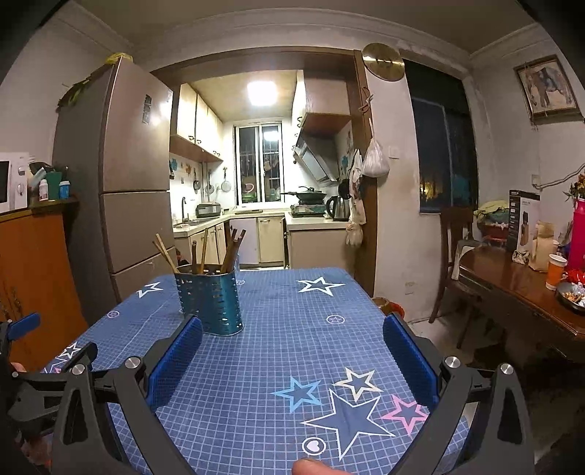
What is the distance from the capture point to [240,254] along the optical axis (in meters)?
3.209

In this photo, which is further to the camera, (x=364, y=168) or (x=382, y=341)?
(x=364, y=168)

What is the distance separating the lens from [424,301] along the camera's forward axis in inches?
62.37

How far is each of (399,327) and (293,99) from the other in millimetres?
3127

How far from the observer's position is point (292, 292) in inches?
26.07

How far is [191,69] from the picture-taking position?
1175 mm

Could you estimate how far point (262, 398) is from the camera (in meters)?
0.277

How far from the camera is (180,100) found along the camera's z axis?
5.246 feet

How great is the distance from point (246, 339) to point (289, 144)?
11.482 ft

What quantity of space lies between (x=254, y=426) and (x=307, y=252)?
60.51 inches

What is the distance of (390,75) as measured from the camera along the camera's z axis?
117.0 centimetres

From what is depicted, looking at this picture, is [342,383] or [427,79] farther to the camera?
[427,79]

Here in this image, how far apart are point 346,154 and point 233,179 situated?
2096 millimetres

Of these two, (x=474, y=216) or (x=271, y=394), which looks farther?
(x=474, y=216)

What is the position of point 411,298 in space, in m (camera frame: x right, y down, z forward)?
(0.946, 0.392, 1.567)

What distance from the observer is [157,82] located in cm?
86.2

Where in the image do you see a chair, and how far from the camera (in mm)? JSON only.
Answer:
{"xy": [453, 249], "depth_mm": 1415}

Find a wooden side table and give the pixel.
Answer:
[519,292]

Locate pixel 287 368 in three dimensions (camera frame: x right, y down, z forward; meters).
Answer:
(-0.006, 0.203, 0.344)
